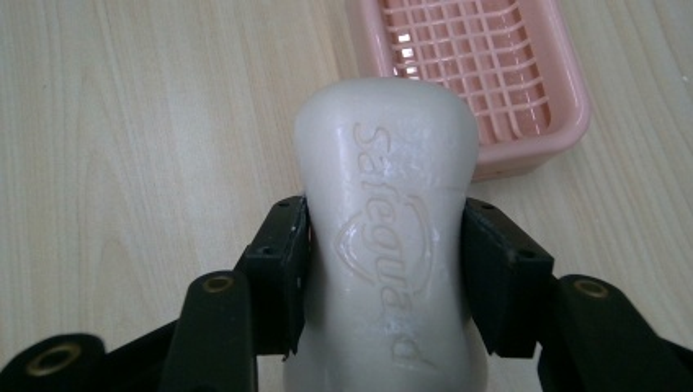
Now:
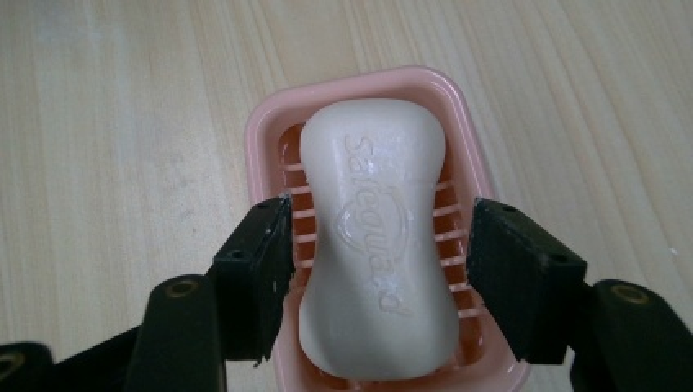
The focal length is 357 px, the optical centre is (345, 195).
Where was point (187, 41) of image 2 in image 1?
out of view
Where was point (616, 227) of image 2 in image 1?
[641, 62]
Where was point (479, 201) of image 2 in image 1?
on the gripper
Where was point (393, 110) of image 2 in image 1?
moved
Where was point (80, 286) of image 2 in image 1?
[189, 98]
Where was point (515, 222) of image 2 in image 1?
on the gripper
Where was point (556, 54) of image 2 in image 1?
out of view
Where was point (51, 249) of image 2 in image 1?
[160, 68]
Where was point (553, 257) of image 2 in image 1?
on the gripper
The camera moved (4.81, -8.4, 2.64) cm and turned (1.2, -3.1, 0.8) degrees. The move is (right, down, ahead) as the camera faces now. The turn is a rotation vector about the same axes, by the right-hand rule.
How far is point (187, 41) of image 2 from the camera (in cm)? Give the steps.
Match in image 1: out of view, so can't triangulate
Estimated depth: about 18.0 cm
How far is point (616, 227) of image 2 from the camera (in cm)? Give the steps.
Match in image 1: (641, 62)
Lens distortion: small
With the camera's turn undone = (641, 62) rotated by (-1.2, 3.1, -0.8) degrees = (671, 60)
Shift in y = 60 - 227 = -167 px
Pixels from centre = 60 - 195 = -135 px
Depth = (focal length * move down - pixels from centre * move ahead) / shift = (357 * (-8.4) - (-135) * 2.64) / (-167) = (-2998.8 - (-356.4)) / (-167) = -2642.4 / (-167) = 15.8 cm
